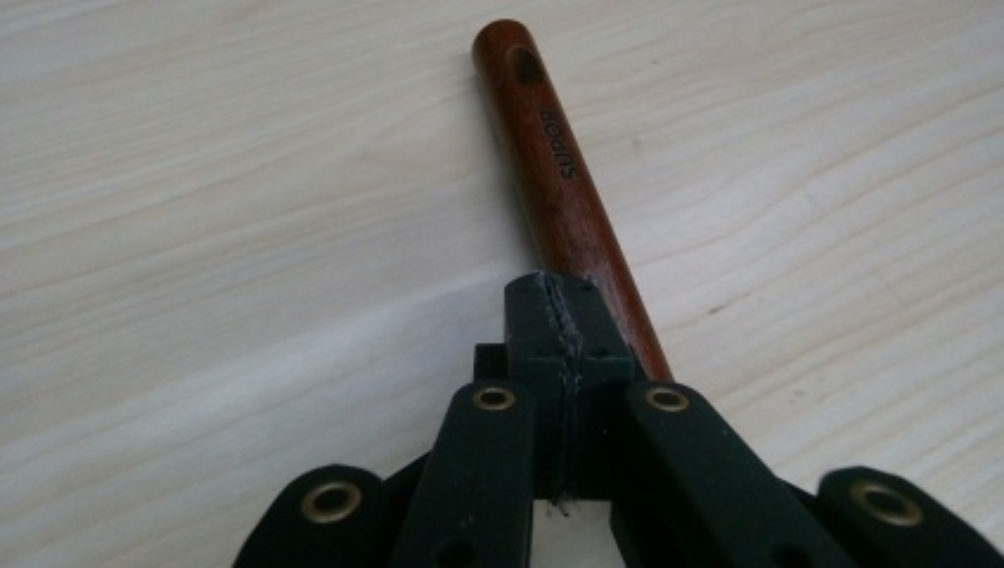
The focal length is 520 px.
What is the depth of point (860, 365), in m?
0.123
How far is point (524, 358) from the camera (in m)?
0.075
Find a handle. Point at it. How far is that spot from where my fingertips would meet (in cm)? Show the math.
Where the fingertips would meet: pixel (545, 318), depth: about 11.4 cm
Handle: pixel (557, 166), depth: about 10.9 cm
Forward = object depth - fingertip depth = 10.9 - 11.4 = -0.5 cm
Right of the fingertips: about 0.2 cm
Down from the fingertips: about -3.2 cm
Distance = sqrt(forward^2 + right^2 + down^2) = sqrt((-0.5)^2 + 0.2^2 + (-3.2)^2) = 3.2 cm
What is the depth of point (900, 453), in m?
0.115
